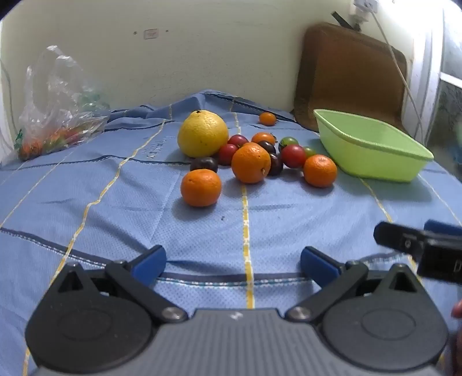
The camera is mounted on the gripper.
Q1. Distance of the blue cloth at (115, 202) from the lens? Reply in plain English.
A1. The scene depth at the blue cloth at (115, 202) is 19.2 cm.

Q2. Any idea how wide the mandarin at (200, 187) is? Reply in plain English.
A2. Edge to edge, the mandarin at (200, 187) spans 3.6 cm.

